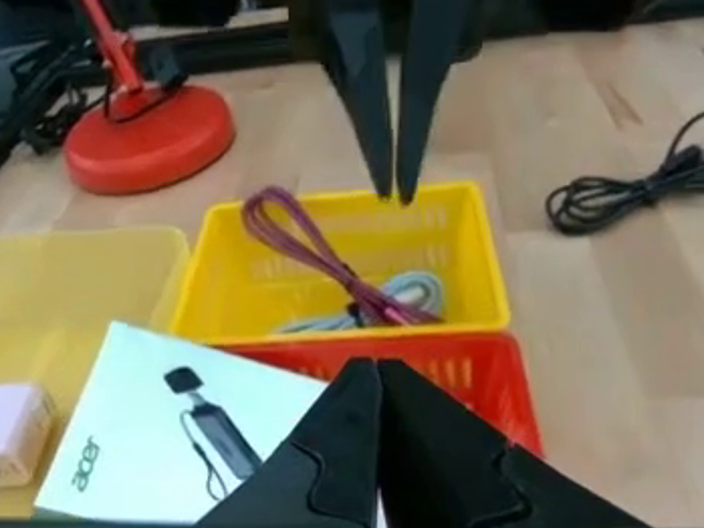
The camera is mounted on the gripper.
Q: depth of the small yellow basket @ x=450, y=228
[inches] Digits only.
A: 14.8
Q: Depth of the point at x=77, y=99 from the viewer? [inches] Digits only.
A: 25.9
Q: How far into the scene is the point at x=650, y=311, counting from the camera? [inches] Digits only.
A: 13.9
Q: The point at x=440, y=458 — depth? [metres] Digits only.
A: 0.070
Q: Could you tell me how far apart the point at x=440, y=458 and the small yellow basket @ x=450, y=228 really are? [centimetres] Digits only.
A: 31.1
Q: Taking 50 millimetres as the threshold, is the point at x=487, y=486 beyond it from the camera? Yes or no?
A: Yes
